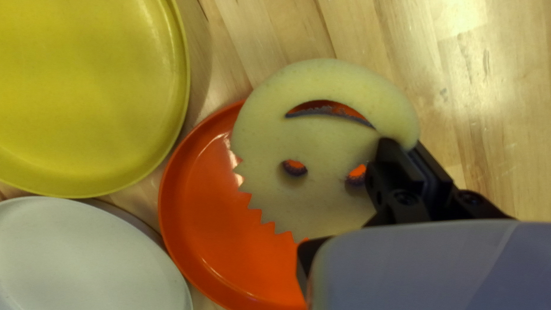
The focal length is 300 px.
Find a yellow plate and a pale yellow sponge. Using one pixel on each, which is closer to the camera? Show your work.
Yellow plate: pixel (94, 63), depth ~ 24.6 cm
Pale yellow sponge: pixel (316, 207), depth ~ 16.8 cm
Depths: 16.8 < 24.6
Closer: pale yellow sponge
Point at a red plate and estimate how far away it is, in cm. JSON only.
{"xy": [234, 258], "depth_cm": 31.5}
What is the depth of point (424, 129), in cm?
24.9
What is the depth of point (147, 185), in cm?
29.2
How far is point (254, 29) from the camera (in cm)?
23.0
